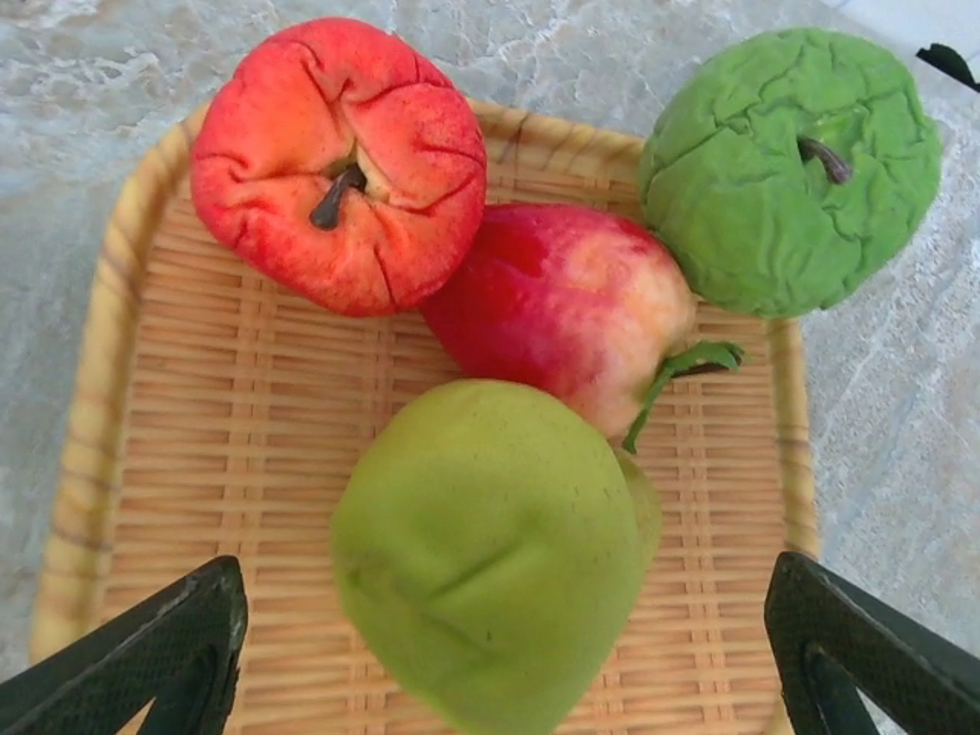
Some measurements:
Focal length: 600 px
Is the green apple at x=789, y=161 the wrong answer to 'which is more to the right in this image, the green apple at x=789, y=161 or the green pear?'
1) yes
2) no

2)

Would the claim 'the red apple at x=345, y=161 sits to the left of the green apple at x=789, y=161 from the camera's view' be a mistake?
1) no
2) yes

1)

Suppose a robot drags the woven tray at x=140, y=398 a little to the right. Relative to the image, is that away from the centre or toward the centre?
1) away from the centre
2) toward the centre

2)

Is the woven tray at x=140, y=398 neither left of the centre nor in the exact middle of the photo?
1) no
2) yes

1)

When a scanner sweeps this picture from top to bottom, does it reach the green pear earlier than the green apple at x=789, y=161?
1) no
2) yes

1)

